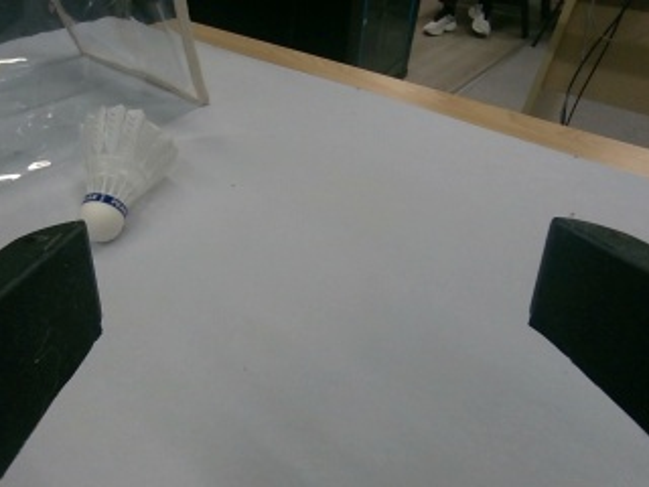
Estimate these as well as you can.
Edge to edge, the shuttlecock at pixel (116, 169) spans 5.0cm.
